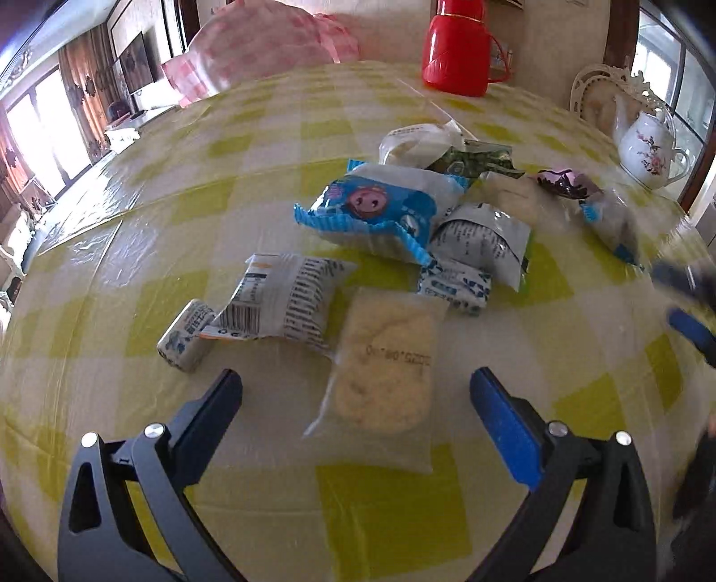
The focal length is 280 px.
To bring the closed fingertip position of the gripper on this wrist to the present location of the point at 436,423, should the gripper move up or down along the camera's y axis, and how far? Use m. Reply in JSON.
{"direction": "down", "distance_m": 0.019}

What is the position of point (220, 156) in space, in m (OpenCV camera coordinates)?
(-0.147, -0.148, 0.243)

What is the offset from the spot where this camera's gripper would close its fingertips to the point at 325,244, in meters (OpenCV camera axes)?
(-0.019, -0.065, 0.031)

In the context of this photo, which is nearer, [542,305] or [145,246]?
[542,305]

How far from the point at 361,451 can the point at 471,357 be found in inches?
2.60

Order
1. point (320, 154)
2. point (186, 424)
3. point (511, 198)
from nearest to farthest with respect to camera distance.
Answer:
point (186, 424)
point (511, 198)
point (320, 154)

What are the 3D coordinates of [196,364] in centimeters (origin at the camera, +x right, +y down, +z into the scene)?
(-7.8, 3.4, 11.4)

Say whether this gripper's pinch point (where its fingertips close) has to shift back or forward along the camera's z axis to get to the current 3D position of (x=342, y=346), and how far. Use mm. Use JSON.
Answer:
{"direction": "back", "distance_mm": 25}

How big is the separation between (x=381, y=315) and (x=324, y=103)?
368 mm

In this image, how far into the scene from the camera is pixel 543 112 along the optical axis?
1.338ft

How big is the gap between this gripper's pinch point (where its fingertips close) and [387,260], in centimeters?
6.0

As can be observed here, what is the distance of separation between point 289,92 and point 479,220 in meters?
0.46

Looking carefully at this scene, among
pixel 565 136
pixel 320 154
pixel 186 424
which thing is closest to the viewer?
pixel 186 424

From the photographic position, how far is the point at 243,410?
0.11 metres

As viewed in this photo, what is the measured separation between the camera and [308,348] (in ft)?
0.41

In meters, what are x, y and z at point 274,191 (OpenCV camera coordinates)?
(-0.063, -0.080, 0.195)

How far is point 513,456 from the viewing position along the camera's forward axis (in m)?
0.07

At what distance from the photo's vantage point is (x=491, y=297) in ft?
0.46

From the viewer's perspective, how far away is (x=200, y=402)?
8.1 cm

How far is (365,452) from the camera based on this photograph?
0.319 feet

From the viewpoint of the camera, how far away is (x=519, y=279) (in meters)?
0.12

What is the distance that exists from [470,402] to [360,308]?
64mm

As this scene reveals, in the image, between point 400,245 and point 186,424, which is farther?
point 400,245

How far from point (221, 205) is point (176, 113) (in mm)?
507

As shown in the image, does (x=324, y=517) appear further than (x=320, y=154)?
No

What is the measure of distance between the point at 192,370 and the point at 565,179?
297 mm

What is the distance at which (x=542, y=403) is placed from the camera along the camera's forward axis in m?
0.10
